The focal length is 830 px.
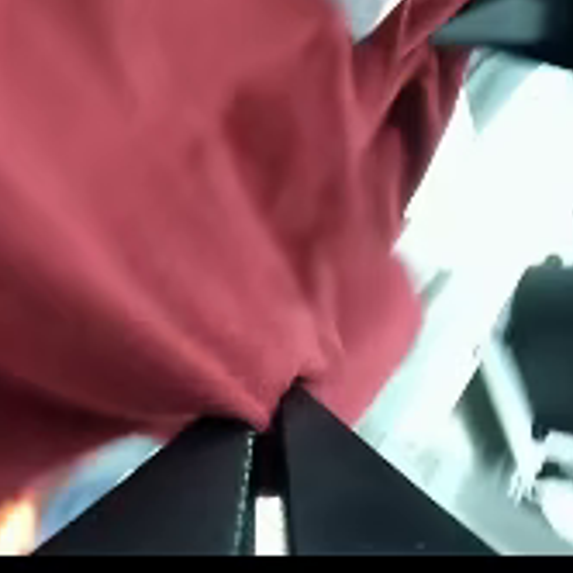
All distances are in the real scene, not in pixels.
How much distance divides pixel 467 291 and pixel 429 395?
0.277 feet

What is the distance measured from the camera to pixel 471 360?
586 mm

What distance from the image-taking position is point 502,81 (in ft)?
2.014

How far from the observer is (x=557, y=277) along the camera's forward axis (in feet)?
1.968

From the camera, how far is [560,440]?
25.58 inches

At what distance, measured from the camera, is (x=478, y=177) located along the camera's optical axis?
594mm

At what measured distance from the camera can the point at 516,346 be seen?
2.021ft

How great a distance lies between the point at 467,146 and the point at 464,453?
0.218 metres

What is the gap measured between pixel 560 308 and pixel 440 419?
0.117 meters

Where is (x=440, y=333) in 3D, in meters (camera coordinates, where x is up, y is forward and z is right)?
(-0.032, 0.571, 0.105)

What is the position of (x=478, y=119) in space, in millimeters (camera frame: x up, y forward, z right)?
(120, 595, 137)

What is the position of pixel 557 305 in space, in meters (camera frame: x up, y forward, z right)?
(-0.013, 0.588, 0.190)

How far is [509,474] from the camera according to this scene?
641mm

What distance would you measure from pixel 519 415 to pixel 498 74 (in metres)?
0.257

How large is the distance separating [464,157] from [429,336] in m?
0.127

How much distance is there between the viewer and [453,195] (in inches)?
22.64

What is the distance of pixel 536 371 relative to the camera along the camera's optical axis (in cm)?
61.2

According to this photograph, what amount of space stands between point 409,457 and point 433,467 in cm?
3.1
